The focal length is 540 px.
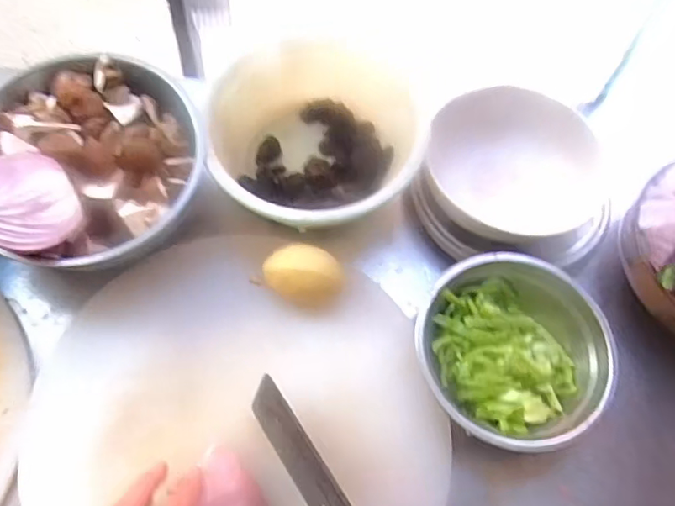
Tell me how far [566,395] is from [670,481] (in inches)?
4.68

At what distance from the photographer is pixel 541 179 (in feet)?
1.923

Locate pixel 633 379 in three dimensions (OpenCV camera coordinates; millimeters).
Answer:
(278, 119, 532)

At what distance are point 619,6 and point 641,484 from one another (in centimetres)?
49.6

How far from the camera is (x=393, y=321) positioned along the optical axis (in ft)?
1.744

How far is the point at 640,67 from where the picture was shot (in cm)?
132.5

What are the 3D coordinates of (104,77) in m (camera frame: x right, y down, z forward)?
(-0.237, -0.178, 0.532)

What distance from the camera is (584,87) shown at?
0.675 metres

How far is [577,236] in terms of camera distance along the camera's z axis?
57.7cm

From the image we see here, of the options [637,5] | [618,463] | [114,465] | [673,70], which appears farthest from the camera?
[673,70]

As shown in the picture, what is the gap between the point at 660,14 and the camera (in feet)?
4.147

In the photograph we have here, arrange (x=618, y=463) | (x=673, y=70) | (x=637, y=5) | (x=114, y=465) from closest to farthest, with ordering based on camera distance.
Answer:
(x=114, y=465) → (x=618, y=463) → (x=637, y=5) → (x=673, y=70)

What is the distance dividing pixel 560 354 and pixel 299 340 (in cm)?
24.3

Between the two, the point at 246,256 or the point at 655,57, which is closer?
the point at 246,256

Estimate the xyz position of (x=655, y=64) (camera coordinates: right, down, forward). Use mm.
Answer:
(721, -431, 1291)

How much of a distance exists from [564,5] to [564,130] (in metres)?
0.190

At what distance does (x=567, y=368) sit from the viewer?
513 millimetres

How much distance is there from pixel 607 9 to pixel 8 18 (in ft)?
2.659

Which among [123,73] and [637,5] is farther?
[637,5]

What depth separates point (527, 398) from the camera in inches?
18.54

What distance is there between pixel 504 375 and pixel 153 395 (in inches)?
12.51

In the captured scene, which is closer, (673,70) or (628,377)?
(628,377)

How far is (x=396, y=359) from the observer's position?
1.690ft
